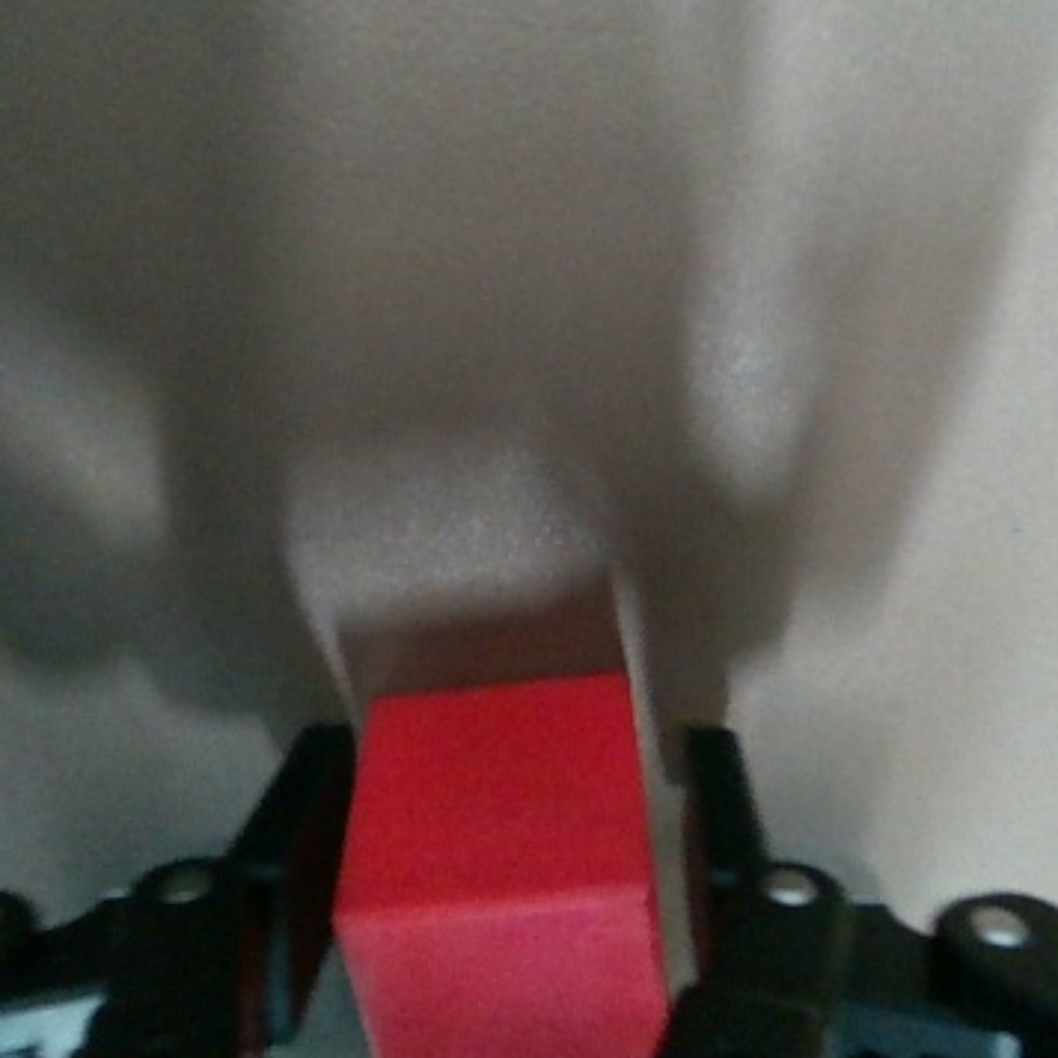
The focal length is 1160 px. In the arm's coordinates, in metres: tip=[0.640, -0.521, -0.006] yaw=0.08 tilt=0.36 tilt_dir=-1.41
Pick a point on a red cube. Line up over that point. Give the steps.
Red cube: pixel (500, 934)
Spot straight below the gripper: (518, 840)
Offset right in the picture ≈ 0.000 m
Offset up in the picture ≈ 0.023 m (measured in the arm's xy plane; from this camera angle, the point appears below the landing spot)
Picture right, in the arm's axes = (cos(yaw), sin(yaw)) = (cos(0.08), sin(0.08)) = (0.997, 0.080)
Picture up, in the arm's axes = (-sin(yaw), cos(yaw)) = (-0.080, 0.997)
Move = offset right × picture right + offset up × picture up = 0.000 × (0.997, 0.080) + 0.023 × (-0.080, 0.997) = (-0.002, 0.023) m
Target = tip + move = (0.640, -0.521) + (-0.002, 0.023) = (0.638, -0.498) m
Length of the move = √((-0.002)² + 0.023²) = 0.023 m
Already lined up (within 0.02 m)? 0.023 ≥ 0.02, so no
